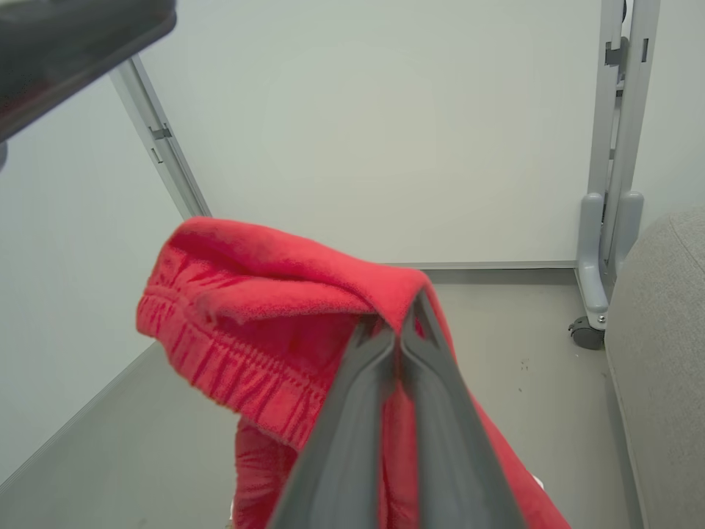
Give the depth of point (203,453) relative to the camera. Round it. 68 centimeters
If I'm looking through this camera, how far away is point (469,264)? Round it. 84 centimeters
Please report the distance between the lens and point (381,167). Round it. 80 centimeters
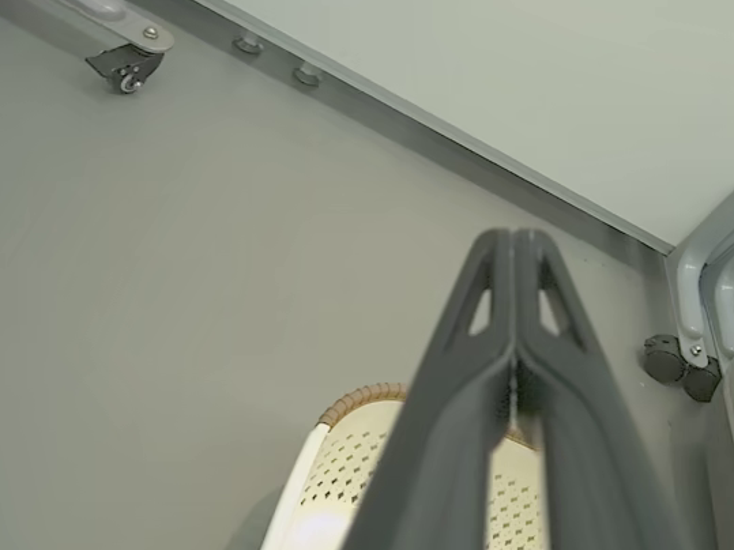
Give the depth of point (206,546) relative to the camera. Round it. 54 centimeters
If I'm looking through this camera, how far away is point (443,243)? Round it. 84 centimeters
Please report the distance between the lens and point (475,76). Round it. 81 centimeters
